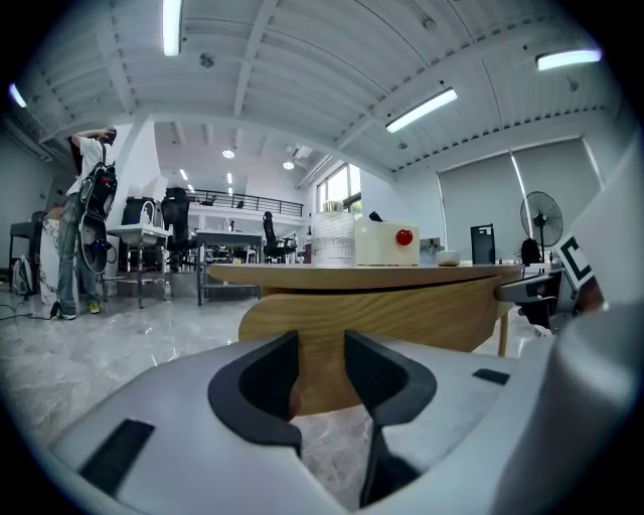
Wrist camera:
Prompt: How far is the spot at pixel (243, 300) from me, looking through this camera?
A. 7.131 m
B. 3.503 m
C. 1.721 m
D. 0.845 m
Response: C

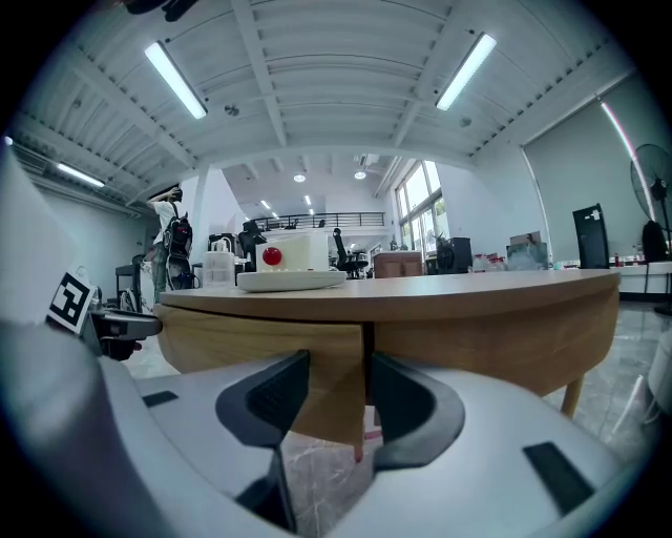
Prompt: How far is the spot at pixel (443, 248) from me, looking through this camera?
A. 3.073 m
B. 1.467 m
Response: A

